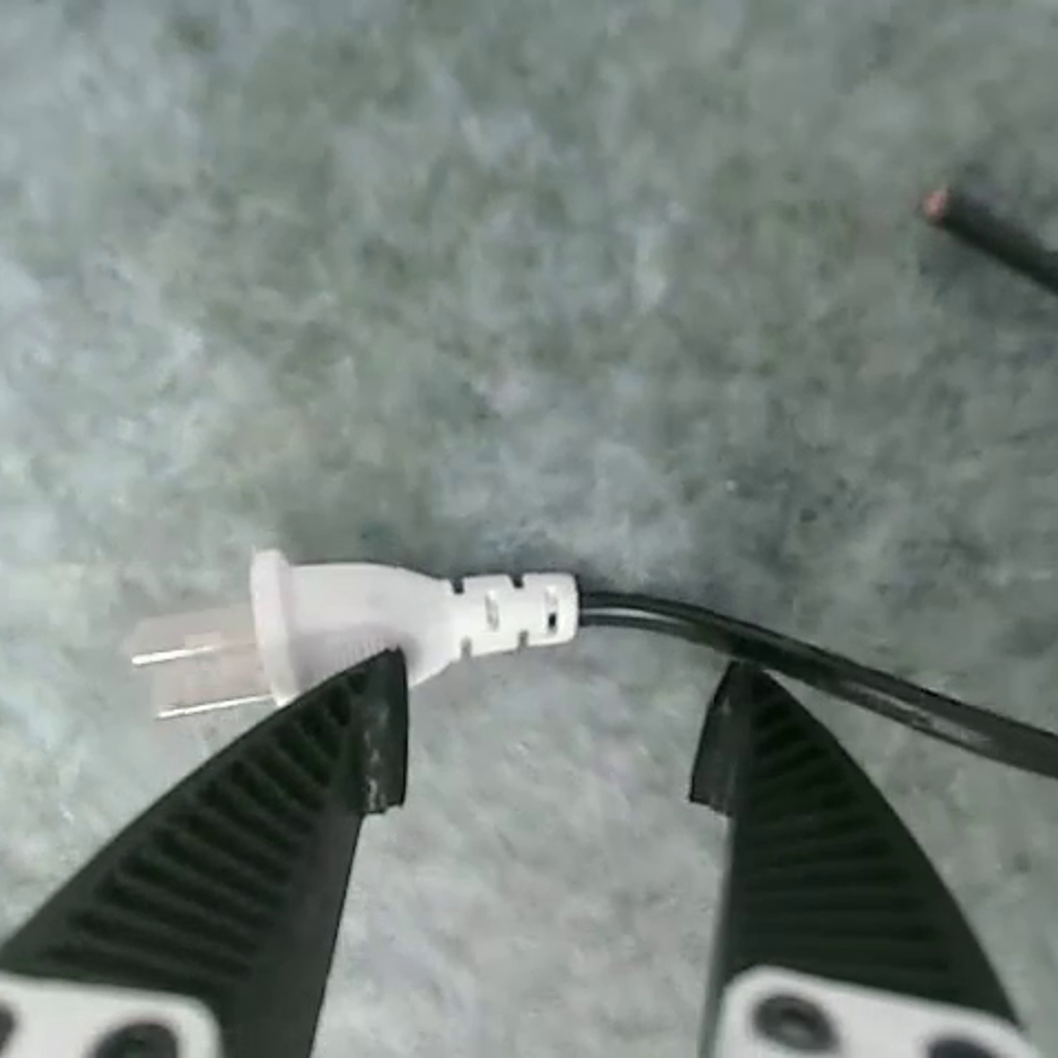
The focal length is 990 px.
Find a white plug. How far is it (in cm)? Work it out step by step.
Location: (314, 622)
Opposite edges: (132, 644), (576, 593)
Size in the image = sqrt((576 - 132)^2 + (644 - 593)^2) = 447 px
True size ≈ 6.0 cm
Distance from the camera = focal length * true size / size in the image = 990 * 6.0 / 447 = 13.3 cm
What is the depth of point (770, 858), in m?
0.09
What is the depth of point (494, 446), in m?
0.12
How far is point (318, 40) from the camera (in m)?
0.10
